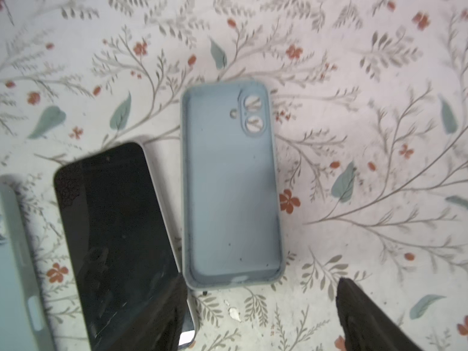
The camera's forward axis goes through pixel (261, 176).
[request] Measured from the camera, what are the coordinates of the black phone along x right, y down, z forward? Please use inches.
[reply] (-4.3, 1.7, 5.9)
